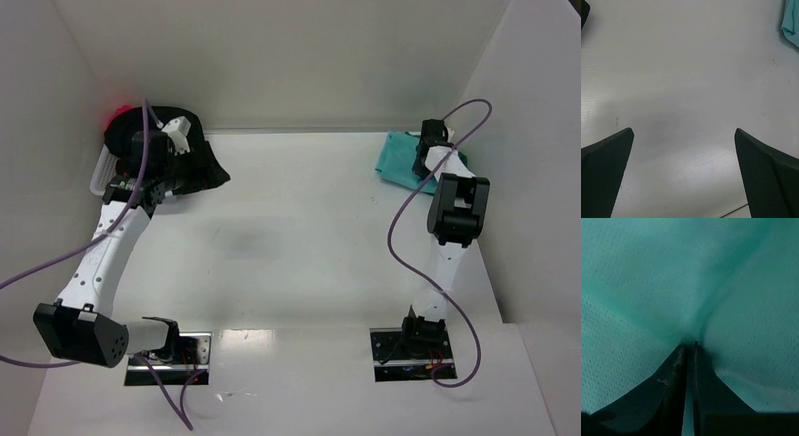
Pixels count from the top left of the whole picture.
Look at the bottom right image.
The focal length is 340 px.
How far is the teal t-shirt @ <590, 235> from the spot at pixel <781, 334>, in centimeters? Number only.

9.0

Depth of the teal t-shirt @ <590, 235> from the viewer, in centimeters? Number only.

14.1

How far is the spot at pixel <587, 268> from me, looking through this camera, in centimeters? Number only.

14.5

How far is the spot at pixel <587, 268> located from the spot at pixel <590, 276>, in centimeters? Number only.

0.4

